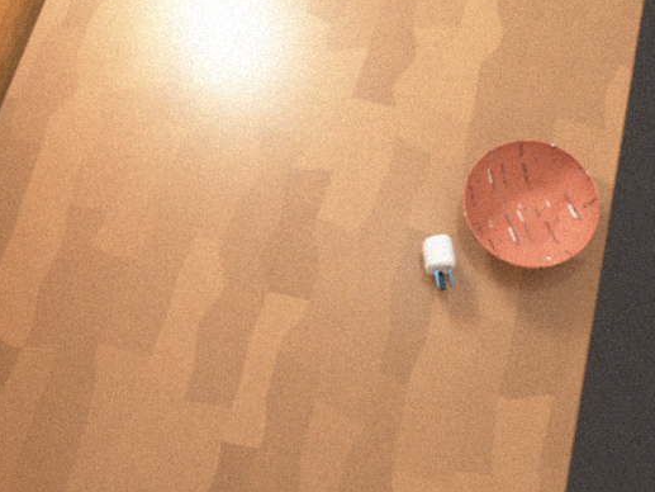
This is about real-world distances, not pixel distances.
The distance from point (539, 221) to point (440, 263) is 4.8 inches.
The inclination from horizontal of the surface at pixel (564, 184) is 40 degrees.
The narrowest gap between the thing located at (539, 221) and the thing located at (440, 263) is 0.8 inches.
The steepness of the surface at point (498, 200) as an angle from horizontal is 1 degree.
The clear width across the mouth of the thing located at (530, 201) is 5.0 inches.
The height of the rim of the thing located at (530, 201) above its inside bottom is 1.4 inches.
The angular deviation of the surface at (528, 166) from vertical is 52 degrees.
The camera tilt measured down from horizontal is 73 degrees.
